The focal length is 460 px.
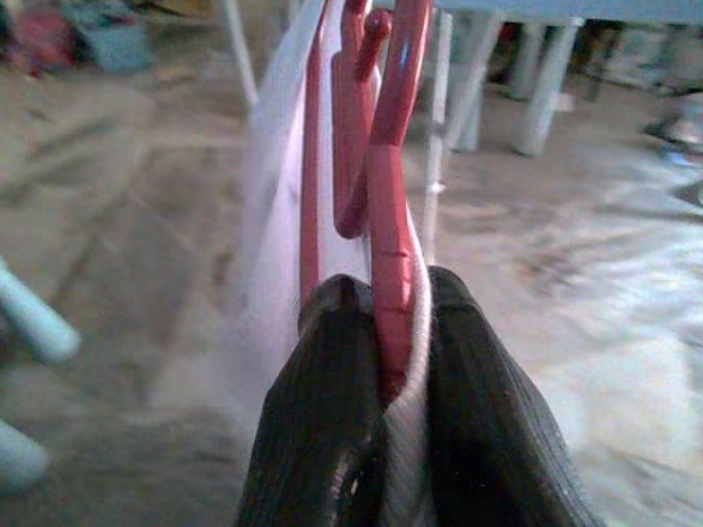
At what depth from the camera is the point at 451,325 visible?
6.6 centimetres

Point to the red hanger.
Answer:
(386, 217)

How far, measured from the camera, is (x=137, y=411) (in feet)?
2.755

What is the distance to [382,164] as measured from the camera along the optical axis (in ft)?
0.268

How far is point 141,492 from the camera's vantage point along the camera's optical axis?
787 mm

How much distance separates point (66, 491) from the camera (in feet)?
2.579

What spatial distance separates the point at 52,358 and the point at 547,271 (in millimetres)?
1097

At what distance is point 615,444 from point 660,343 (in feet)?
0.964

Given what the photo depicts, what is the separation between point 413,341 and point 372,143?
4.1cm

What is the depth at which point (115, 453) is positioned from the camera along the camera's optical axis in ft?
2.654

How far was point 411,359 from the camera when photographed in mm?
64

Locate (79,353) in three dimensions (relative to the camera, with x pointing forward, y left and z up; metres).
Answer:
(0.907, 0.540, -0.178)

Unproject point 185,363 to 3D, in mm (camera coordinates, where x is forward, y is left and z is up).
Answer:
(897, 326, -195)

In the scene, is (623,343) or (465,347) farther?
(623,343)

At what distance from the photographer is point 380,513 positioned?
5.9 centimetres

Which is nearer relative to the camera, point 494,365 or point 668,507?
point 494,365

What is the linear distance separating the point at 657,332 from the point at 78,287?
50.76 inches
